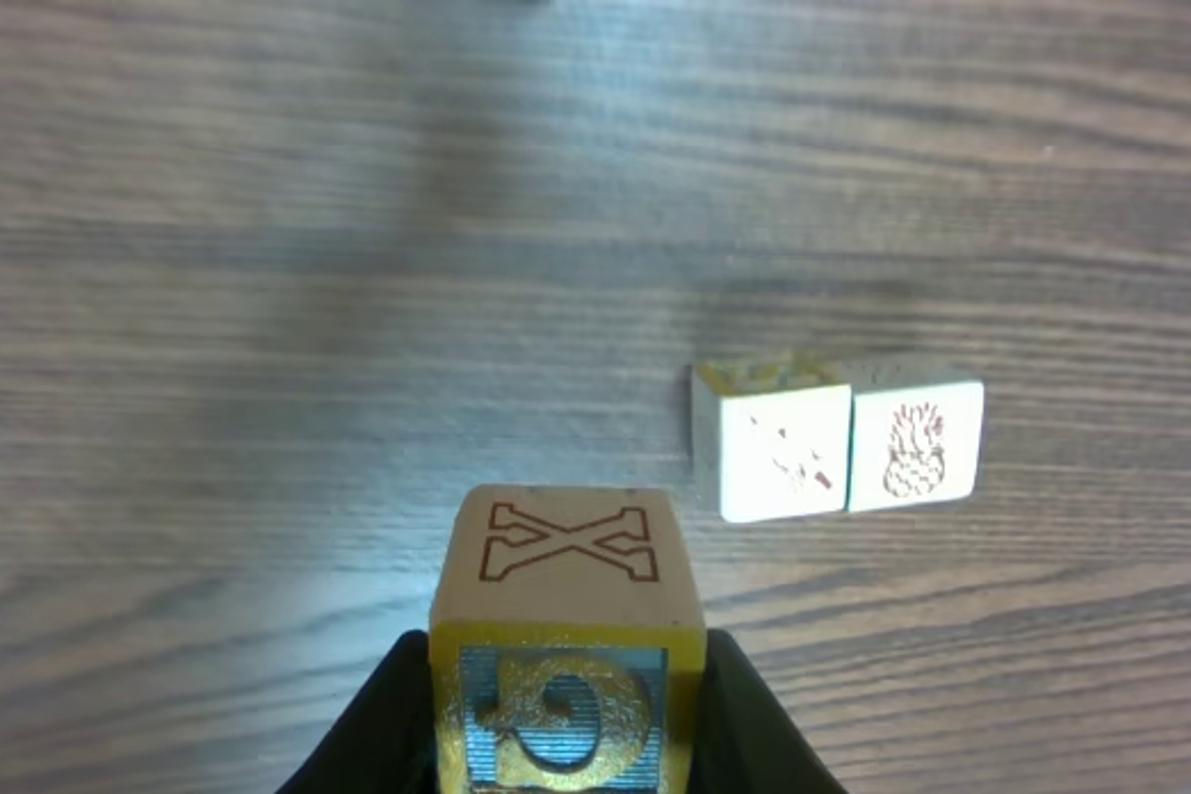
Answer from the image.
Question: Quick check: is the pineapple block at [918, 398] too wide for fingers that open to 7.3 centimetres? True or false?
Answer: False.

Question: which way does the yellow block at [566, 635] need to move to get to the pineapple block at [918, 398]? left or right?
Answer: Right.

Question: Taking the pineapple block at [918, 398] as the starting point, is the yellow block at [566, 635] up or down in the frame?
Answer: Down.

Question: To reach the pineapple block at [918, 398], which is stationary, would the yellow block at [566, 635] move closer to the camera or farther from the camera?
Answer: Farther.

